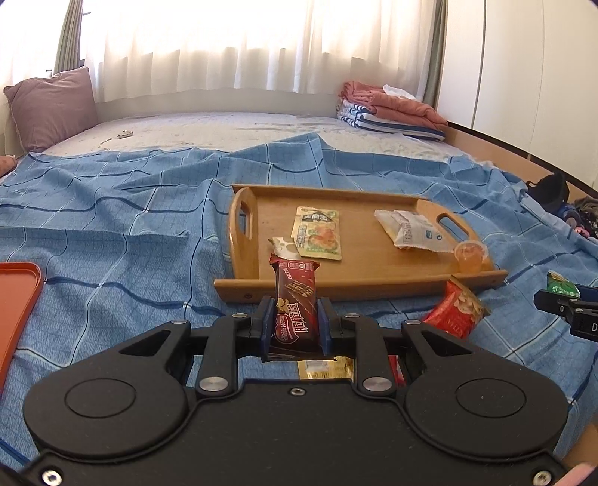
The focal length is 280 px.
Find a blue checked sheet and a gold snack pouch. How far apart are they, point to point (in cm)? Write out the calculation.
Blue checked sheet: at (125, 233), depth ≈ 31.6 cm
Gold snack pouch: at (316, 230), depth ≈ 38.0 cm
Gap in the image plane ≈ 25.0 cm
Depth gap = 38.0 - 31.6 = 6.4 cm
Total distance = √(gap in the image plane² + depth gap²) = √(25.0² + 6.4²) = 25.8 cm
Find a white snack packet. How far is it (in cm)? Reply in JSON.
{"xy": [410, 230], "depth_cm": 36.0}
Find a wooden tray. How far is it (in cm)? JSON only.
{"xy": [372, 268], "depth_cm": 32.7}
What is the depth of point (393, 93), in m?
1.431
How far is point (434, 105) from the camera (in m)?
1.555
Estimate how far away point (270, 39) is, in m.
1.324
